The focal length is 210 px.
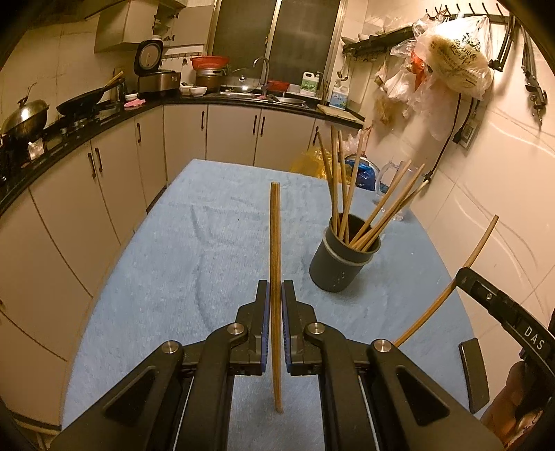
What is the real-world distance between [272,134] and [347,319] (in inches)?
52.88

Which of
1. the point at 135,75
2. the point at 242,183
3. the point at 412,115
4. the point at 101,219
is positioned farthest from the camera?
the point at 135,75

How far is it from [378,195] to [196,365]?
2.132 feet

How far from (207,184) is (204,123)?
1089mm

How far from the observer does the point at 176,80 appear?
3.668ft

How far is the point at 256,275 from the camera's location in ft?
1.060

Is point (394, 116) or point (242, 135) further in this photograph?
point (242, 135)

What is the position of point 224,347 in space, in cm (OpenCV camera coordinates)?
(-1.9, 4.3, 6.9)

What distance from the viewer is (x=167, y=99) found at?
115.1 cm

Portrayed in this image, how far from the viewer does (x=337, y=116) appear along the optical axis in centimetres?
124.7

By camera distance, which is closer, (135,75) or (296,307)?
(296,307)

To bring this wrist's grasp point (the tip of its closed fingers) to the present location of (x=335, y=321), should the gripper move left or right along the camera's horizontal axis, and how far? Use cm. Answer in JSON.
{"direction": "right", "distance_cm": 8.7}

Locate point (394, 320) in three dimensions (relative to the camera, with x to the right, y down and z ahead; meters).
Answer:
(0.199, 0.149, 0.295)

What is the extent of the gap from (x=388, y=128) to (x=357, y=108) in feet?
1.789

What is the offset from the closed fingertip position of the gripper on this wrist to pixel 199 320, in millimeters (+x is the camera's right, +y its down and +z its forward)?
(-99, 81, 119)

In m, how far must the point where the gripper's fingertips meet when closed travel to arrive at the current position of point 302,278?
0.212

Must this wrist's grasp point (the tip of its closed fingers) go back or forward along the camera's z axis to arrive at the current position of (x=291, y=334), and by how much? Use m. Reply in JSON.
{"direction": "back", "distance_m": 0.054}

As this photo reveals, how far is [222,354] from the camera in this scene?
0.064 meters

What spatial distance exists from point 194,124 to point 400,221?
140.3 cm

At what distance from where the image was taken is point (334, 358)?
0.062 m

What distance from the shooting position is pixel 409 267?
39.7cm

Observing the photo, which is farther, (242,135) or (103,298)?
(242,135)

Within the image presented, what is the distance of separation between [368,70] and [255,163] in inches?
44.41

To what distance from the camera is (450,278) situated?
0.393 m

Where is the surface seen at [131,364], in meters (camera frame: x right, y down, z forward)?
(-0.176, 0.161, 0.177)

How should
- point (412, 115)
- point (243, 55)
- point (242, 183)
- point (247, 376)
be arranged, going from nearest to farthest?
1. point (247, 376)
2. point (242, 183)
3. point (412, 115)
4. point (243, 55)

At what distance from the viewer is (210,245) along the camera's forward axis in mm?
350
